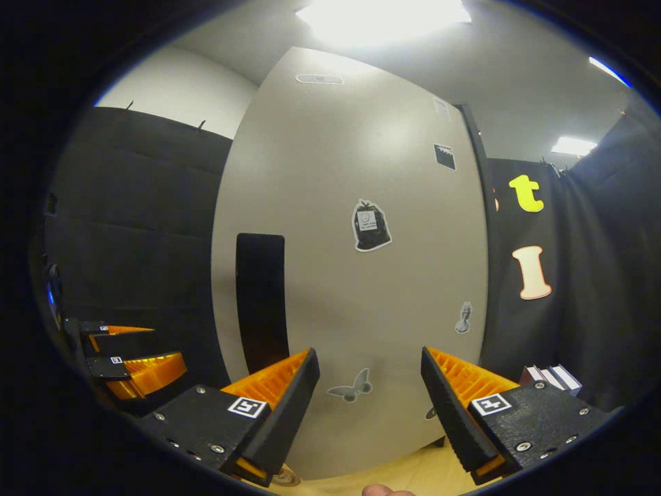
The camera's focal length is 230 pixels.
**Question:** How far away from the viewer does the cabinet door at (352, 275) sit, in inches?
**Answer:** 7.8

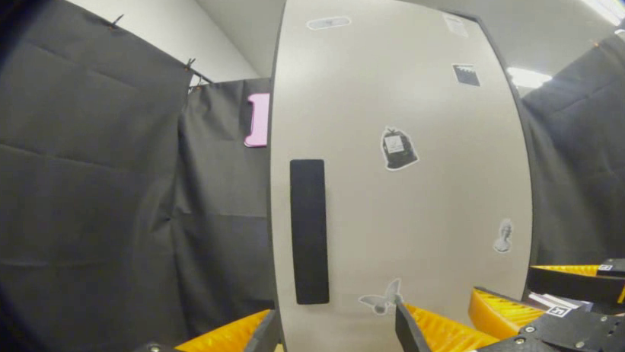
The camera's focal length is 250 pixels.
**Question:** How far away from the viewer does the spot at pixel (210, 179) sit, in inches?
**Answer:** 39.5

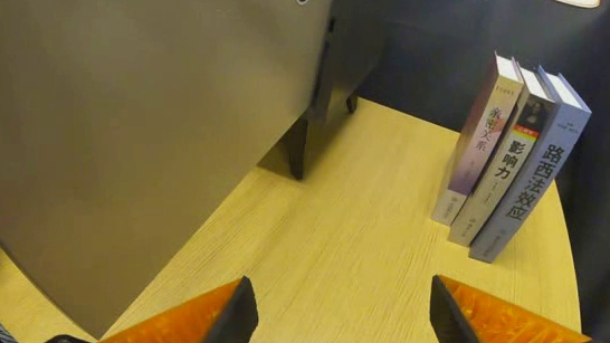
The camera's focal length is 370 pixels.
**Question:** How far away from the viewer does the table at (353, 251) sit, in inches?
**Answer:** 16.0

